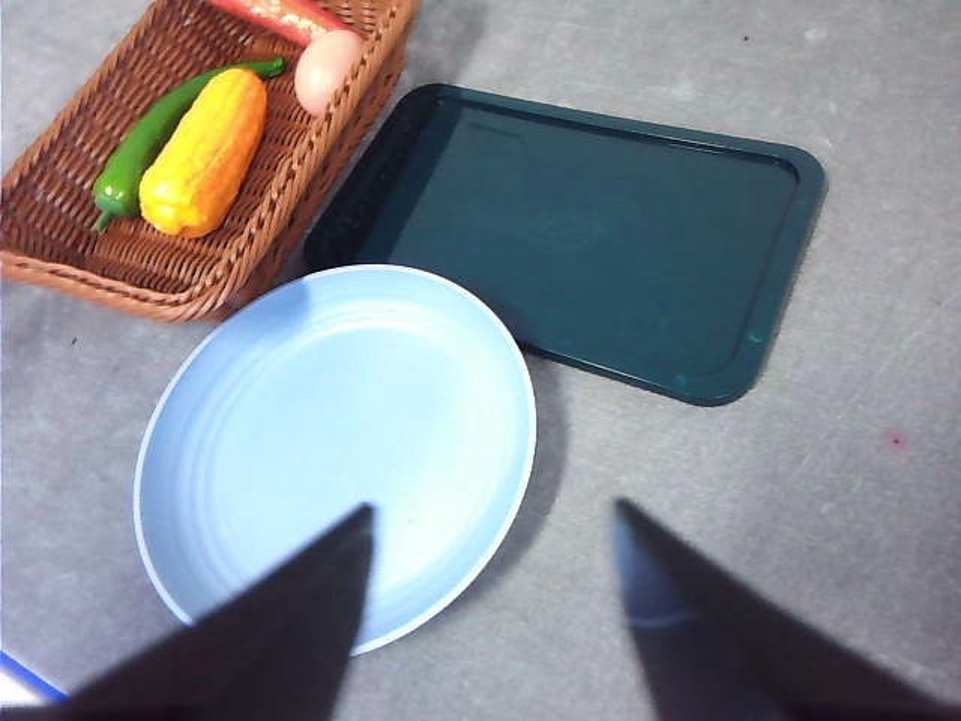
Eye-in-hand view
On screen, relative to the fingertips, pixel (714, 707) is lower.
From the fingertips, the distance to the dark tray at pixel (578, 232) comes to 27.4 centimetres.
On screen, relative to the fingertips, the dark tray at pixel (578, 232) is higher.
